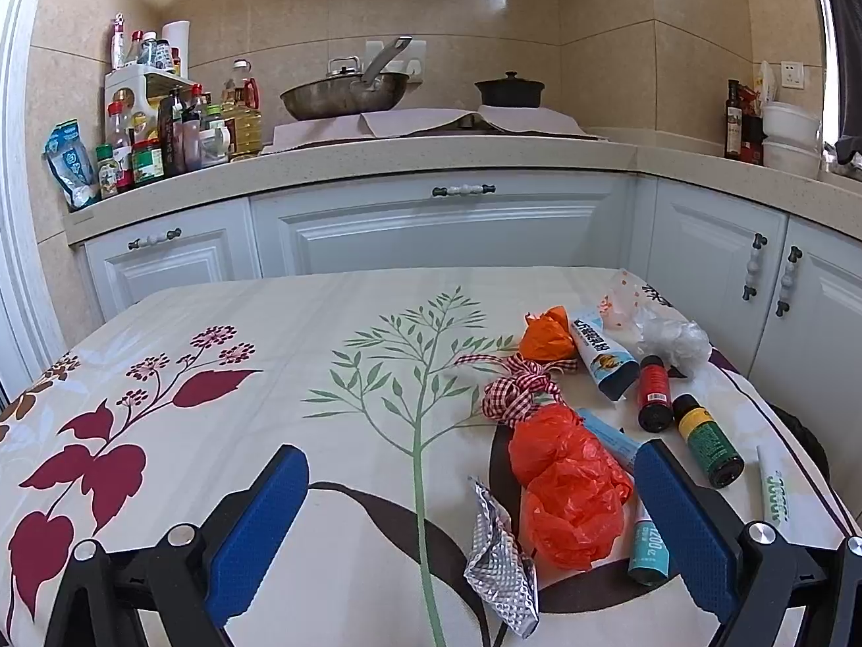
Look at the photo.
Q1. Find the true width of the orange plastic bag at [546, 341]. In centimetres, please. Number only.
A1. 3.9

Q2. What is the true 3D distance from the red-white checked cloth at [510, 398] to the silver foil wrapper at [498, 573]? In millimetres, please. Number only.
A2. 112

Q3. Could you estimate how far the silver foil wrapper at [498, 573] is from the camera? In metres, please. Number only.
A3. 0.147

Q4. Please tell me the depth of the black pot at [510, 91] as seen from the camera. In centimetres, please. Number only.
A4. 88.9

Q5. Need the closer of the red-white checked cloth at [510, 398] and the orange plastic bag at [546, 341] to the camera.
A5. red-white checked cloth

